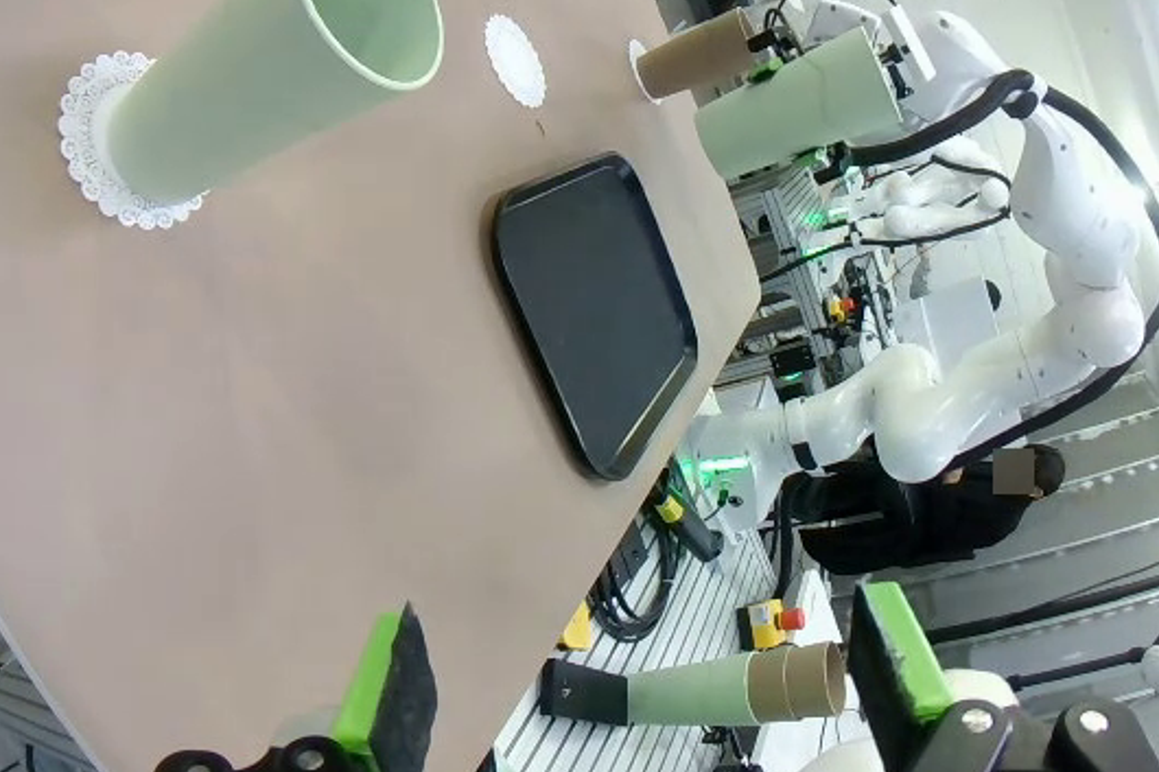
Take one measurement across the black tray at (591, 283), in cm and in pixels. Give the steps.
Real size ≈ 26.8 cm
Opposite edges: (550, 181), (650, 432)
Size in pixels = sqrt((650 - 550)^2 + (432 - 181)^2) = 270 px
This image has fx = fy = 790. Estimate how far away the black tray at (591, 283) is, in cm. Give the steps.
Distance from the camera = focal length * real size / size in pixels = 790 * 26.8 / 270 = 78.4 cm
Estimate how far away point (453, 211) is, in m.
0.579
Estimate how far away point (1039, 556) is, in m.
3.495
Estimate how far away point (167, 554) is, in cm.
29.2
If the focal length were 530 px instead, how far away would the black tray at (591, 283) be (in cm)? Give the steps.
Distance from the camera = focal length * real size / size in pixels = 530 * 26.8 / 270 = 52.6 cm
